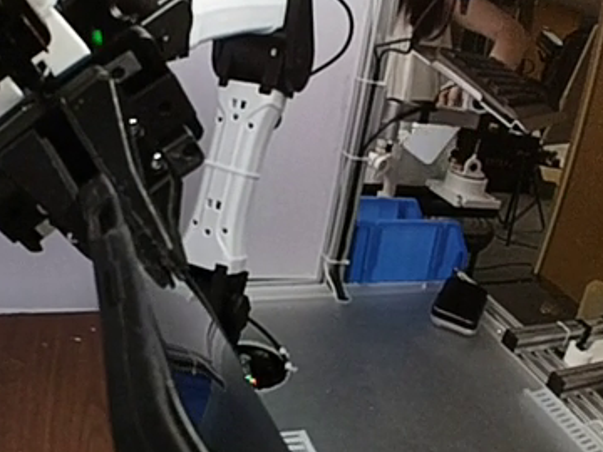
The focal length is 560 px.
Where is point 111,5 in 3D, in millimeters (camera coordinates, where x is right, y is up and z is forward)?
(-103, 124, 285)

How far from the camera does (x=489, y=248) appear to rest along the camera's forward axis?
3.361m

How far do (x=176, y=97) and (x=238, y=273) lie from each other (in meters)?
0.349

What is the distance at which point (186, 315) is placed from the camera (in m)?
0.172

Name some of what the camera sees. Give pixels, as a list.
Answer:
- dark-screened phone (233,412)

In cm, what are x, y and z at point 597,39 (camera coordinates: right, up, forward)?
(160.0, 102.4, 267.3)

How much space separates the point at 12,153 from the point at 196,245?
378mm

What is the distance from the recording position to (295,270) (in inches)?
35.06

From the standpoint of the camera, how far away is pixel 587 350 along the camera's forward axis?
816mm

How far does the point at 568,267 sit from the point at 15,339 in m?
2.857

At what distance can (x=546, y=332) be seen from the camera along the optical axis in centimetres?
83.4

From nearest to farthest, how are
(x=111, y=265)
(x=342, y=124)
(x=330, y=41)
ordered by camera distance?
1. (x=111, y=265)
2. (x=330, y=41)
3. (x=342, y=124)

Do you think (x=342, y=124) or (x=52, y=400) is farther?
(x=342, y=124)

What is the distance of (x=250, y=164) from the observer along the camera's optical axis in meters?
0.549

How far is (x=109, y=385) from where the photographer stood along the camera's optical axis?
87mm

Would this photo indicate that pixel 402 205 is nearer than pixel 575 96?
Yes

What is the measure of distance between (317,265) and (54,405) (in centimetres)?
47.6

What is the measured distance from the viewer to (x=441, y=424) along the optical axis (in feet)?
2.042
